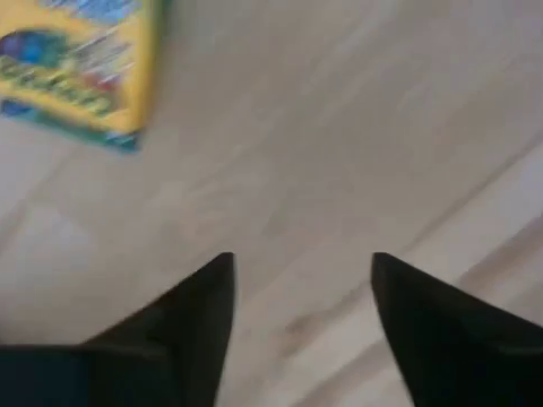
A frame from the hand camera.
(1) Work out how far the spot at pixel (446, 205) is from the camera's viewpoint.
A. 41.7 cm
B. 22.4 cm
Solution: B
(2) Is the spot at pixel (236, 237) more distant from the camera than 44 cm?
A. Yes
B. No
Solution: B
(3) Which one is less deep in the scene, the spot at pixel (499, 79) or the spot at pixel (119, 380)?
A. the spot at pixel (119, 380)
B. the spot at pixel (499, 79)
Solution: A
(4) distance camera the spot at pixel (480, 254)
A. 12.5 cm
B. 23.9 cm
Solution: B
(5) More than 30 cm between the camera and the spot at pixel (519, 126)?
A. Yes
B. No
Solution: B
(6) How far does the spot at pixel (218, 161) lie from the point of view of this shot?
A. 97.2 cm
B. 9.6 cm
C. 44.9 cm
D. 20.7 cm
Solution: D
